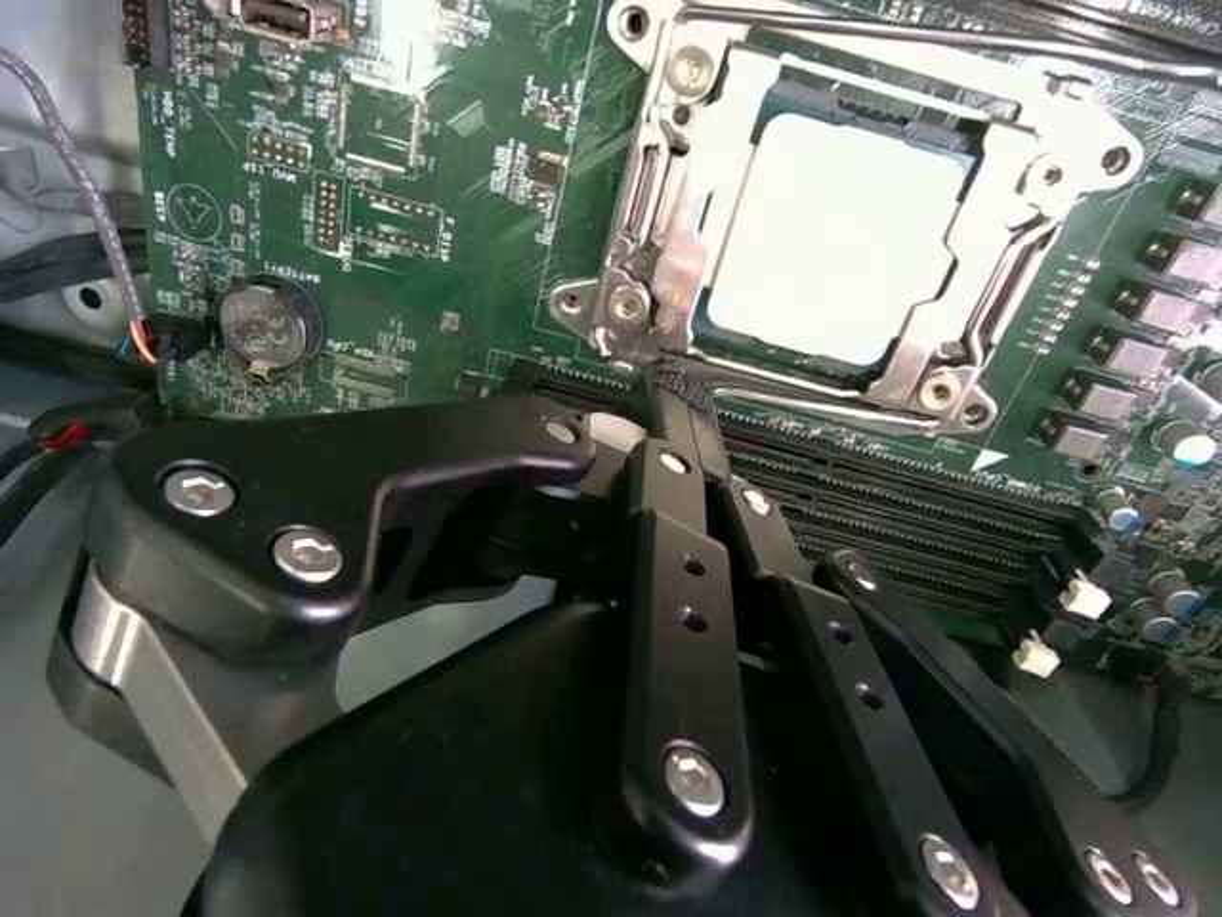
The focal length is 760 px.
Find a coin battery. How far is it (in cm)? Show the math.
Location: (264, 321)
Endpoints: (234, 285), (305, 362)
Size in pixels = √((305 − 234)² + (362 − 285)²) = 105 px
Actual size ≈ 2.2 cm
Distance = focal length × actual size / size in pixels = 760 × 2.2 / 105 = 15.9 cm
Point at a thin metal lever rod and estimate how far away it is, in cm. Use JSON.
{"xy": [955, 37], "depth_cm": 13.3}
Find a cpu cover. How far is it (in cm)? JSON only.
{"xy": [653, 182], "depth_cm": 14.6}
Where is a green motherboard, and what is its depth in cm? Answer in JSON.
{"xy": [442, 251], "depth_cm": 16.4}
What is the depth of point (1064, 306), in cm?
15.6
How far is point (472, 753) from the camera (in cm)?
6.6
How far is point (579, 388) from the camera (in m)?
0.174
